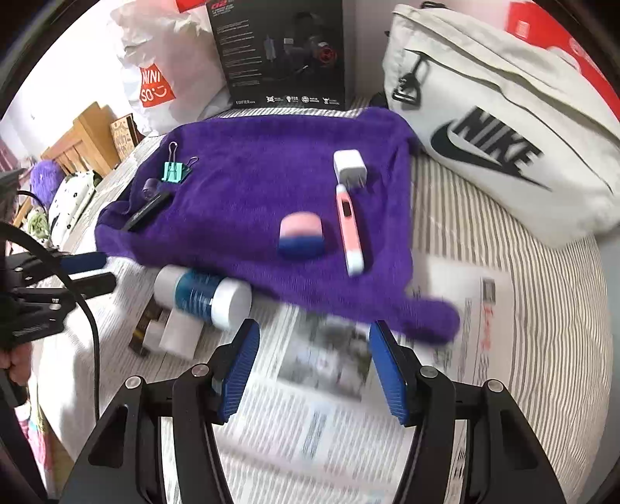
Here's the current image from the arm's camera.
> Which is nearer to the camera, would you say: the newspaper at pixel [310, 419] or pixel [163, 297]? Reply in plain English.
The newspaper at pixel [310, 419], by the look of it.
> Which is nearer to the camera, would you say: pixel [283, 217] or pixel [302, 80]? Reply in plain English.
Pixel [283, 217], by the look of it.
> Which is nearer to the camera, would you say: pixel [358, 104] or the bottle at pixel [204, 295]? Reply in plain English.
The bottle at pixel [204, 295], by the look of it.
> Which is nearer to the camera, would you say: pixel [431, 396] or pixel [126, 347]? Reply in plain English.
Pixel [431, 396], by the look of it.
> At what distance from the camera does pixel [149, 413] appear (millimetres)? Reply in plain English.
It's 55 mm away.
